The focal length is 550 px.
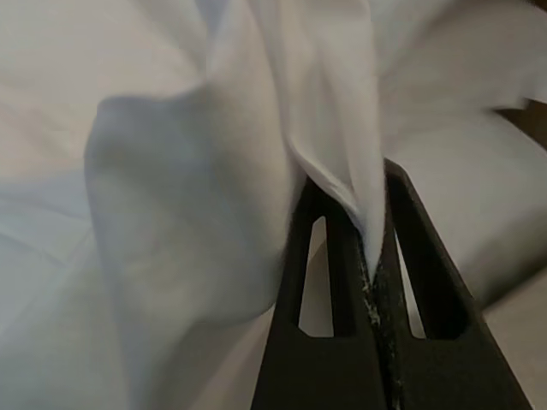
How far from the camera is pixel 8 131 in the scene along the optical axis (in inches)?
14.94

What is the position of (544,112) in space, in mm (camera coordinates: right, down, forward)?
(388, -132, 756)

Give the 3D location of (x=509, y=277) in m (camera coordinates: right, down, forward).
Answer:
(0.271, 0.084, 0.614)

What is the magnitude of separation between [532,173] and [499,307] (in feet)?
0.567

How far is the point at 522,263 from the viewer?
62.8cm

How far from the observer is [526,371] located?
518mm

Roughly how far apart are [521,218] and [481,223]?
94 mm

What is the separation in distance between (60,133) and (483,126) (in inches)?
18.80

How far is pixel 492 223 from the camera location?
21.80 inches

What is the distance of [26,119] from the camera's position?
0.388 meters

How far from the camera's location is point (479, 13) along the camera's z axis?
23.51 inches

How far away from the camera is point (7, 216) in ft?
1.099

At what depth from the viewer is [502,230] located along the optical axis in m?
0.566

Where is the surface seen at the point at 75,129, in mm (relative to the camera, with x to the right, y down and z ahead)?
(-135, -52, 391)

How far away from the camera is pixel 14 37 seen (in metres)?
0.441
